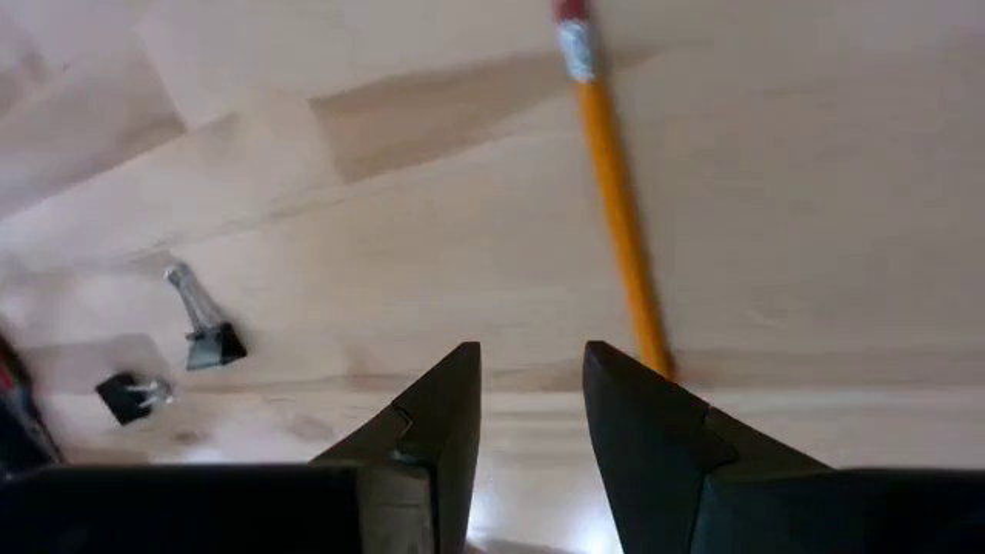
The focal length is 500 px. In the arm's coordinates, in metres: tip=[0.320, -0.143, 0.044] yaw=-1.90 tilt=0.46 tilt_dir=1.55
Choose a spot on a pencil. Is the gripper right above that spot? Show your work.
Pencil: pixel (616, 217)
Spot straight below the gripper: (610, 260)
Offset right in the picture ~ 0.001 m
Offset up in the picture ~ 0.015 m
Picture right, in the arm's axes = (cos(yaw), sin(yaw)) = (cos(-1.90), sin(-1.90)) = (-0.323, -0.946)
Picture up, in the arm's axes = (-sin(yaw), cos(yaw)) = (0.946, -0.323)
Move = offset right * picture right + offset up * picture up = 0.001 * (-0.323, -0.946) + 0.015 * (0.946, -0.323) = (0.014, -0.006) m
Goal = tip + move = (0.320, -0.143) + (0.014, -0.006) = (0.334, -0.149) m
Length of the move = sqrt(0.014**2 + (-0.006)**2) = 0.015 m
Lined up (within 0.02 m)? 0.015 < 0.02, so yes
